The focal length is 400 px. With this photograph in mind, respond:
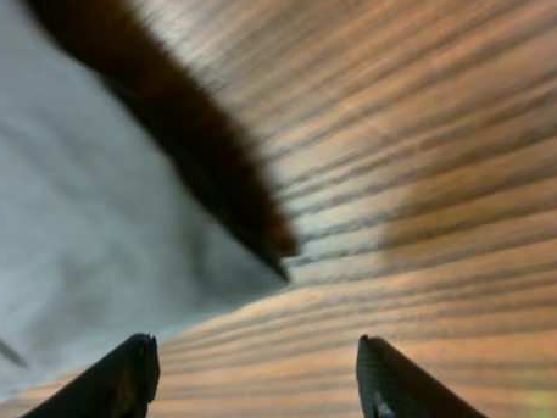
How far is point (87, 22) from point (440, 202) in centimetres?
8.5

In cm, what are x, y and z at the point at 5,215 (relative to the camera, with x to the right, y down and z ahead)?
(-9.2, 0.2, 12.7)

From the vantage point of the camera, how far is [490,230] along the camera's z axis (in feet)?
0.294

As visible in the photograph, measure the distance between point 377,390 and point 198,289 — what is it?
0.057 meters

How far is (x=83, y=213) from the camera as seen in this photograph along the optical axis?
0.375 feet

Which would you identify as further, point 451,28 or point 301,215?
point 301,215

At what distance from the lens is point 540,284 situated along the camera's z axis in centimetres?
9.6

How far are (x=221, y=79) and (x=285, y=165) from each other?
0.078 feet

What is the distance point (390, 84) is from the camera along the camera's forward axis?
7.5 centimetres

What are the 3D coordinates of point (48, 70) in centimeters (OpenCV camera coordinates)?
(-5.2, -3.2, 8.6)

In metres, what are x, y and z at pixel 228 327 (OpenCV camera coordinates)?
(-0.018, 0.043, 0.143)

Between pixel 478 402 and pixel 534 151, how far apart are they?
0.317ft

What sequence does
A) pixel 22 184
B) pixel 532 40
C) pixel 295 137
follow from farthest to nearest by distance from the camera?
pixel 22 184 > pixel 295 137 > pixel 532 40

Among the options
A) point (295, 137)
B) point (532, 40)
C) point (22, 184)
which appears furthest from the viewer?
point (22, 184)

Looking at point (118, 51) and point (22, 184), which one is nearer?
point (118, 51)

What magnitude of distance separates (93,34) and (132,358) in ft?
0.225

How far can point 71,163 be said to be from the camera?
4.04 inches

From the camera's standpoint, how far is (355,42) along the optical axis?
7.1 centimetres

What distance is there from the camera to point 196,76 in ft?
0.271

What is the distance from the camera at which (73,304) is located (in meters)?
0.148

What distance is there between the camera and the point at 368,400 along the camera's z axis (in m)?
0.089

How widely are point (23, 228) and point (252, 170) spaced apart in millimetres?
88
